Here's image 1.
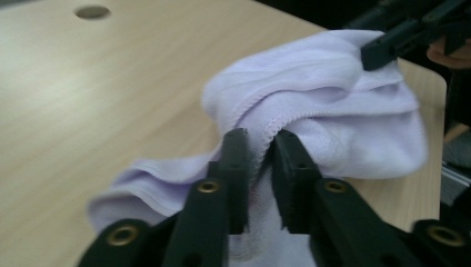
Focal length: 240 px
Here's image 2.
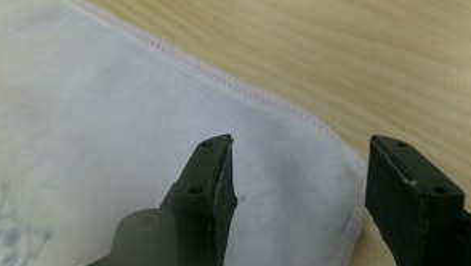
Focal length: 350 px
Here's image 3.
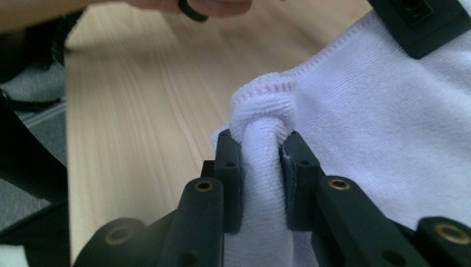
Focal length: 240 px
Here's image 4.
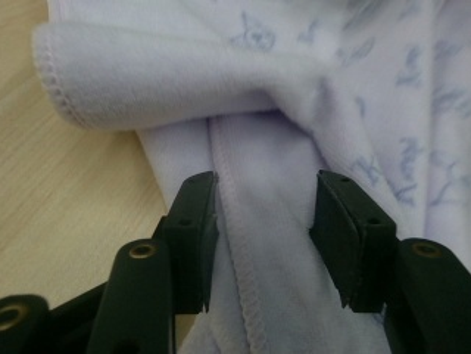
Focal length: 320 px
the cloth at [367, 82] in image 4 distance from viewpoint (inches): 6.7
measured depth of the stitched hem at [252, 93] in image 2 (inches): 5.6
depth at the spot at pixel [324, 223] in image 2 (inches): 3.7
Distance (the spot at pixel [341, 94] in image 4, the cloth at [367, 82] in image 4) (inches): 1.6
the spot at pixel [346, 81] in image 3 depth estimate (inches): 5.5
